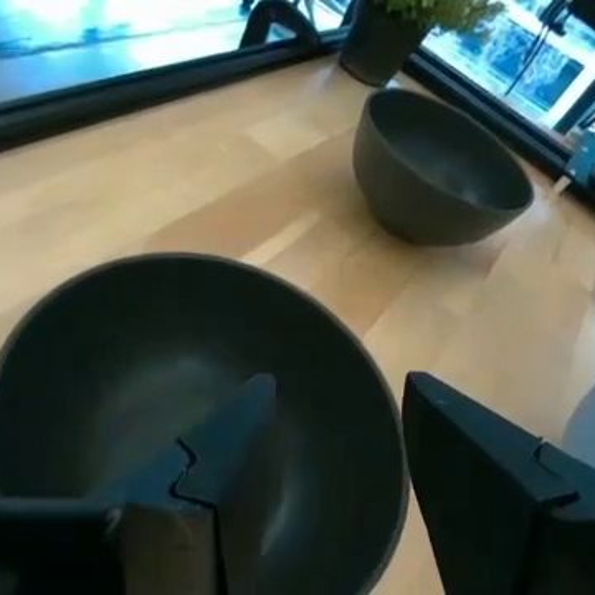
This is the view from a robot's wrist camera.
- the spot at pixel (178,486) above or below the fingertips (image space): Below.
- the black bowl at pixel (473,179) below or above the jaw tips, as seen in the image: Above.
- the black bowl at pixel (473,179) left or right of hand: Right.
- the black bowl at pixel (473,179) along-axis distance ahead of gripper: 15.5 inches.
